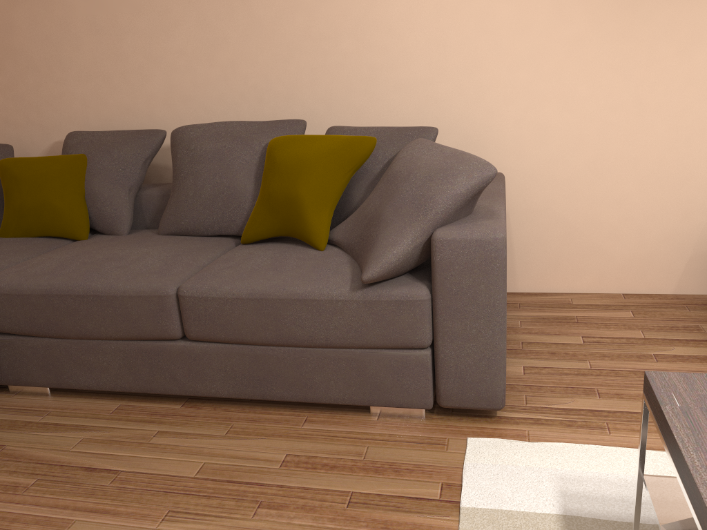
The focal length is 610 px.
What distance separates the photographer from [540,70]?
3229 millimetres

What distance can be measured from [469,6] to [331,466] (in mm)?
2421

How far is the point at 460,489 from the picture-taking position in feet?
6.52

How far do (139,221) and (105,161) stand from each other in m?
0.38

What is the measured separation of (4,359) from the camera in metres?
2.77

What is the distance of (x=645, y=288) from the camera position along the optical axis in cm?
346

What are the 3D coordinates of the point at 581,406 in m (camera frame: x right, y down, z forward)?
(0.90, 0.56, 2.41)

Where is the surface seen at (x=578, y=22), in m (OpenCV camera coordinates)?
(1.15, -1.24, 3.12)

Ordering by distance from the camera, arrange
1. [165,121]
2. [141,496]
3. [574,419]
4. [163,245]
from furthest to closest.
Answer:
[165,121] > [163,245] > [574,419] > [141,496]

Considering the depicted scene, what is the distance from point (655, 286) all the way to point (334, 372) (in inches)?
81.8

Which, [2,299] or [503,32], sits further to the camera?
[503,32]

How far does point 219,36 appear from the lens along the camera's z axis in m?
3.56

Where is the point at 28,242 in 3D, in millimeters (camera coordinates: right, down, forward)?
(-1732, -120, 3264)

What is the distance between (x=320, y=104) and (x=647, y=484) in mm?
2659

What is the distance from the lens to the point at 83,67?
3.81 meters

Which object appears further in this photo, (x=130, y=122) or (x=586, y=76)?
(x=130, y=122)

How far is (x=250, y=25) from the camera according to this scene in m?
3.50

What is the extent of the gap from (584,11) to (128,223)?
2631 millimetres

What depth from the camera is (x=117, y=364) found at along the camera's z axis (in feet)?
8.63

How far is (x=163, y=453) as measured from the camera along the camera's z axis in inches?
90.6

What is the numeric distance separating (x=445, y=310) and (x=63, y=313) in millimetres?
1610

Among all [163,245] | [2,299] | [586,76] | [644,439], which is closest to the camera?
[644,439]

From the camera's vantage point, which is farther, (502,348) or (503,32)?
(503,32)
